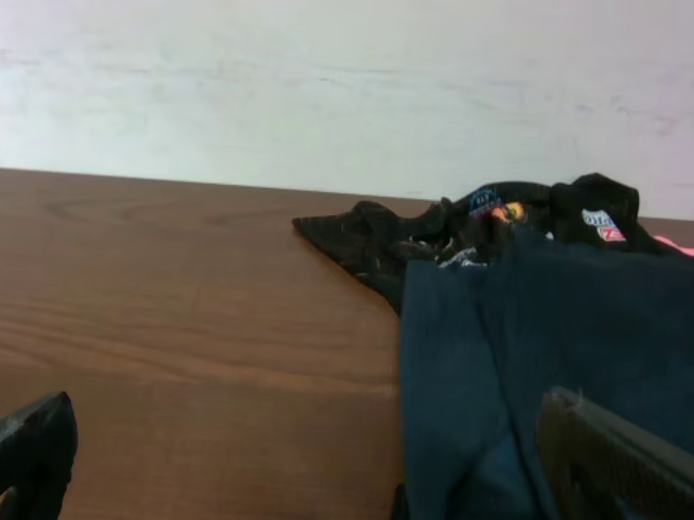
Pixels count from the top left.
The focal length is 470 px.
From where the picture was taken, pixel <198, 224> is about 50.0 centimetres away.
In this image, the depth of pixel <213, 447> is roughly 27.0 centimetres.
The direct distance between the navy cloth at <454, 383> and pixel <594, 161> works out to 40.1 centimetres.
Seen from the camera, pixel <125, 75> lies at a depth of 52.8 centimetres.
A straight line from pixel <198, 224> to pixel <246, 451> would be 29.3 centimetres long.
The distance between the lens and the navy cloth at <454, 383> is 29.9 centimetres.
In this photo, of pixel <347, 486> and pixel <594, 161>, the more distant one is pixel <594, 161>.
